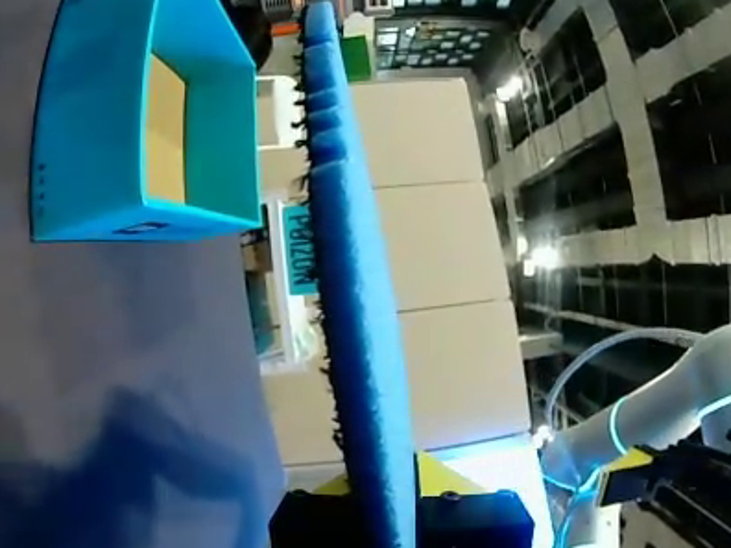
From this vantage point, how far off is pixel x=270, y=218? 1667 millimeters
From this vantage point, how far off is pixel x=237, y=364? 794 millimeters
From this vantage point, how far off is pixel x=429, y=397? 2095 millimeters
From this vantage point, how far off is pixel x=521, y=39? 5844 millimeters
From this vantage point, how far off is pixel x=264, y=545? 684 millimeters
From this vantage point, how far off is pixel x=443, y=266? 2282 millimeters
